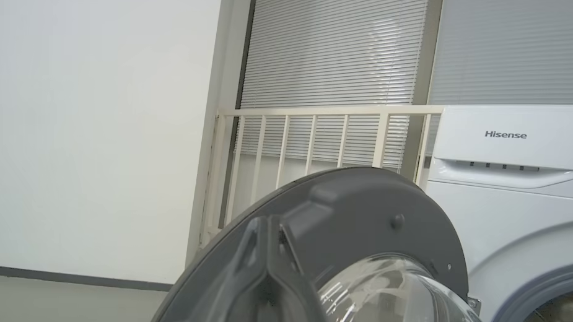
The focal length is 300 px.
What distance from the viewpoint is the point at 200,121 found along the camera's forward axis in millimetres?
1333

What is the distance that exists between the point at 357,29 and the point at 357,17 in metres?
0.06

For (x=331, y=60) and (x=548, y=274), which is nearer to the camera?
(x=548, y=274)

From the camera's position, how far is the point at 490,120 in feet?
1.51

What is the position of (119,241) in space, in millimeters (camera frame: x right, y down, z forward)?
(-704, 339, 1231)

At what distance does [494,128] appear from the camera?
45.5cm

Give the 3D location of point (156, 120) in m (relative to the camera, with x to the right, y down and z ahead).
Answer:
(-0.551, -0.170, 1.268)

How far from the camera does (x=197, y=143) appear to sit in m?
1.33

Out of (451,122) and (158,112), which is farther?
(158,112)

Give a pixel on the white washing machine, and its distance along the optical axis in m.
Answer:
(505, 204), 0.433 m

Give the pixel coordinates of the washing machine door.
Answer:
[369,216]

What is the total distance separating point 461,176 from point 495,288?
0.17 meters

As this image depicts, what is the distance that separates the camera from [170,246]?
1298 mm

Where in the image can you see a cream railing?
[313,135]

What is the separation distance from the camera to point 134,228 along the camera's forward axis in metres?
1.25

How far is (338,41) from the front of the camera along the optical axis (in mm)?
1397

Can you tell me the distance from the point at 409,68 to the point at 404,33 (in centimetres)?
15.0

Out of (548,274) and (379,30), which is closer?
(548,274)

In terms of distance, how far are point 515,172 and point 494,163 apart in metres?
0.03

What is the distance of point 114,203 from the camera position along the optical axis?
4.014 feet
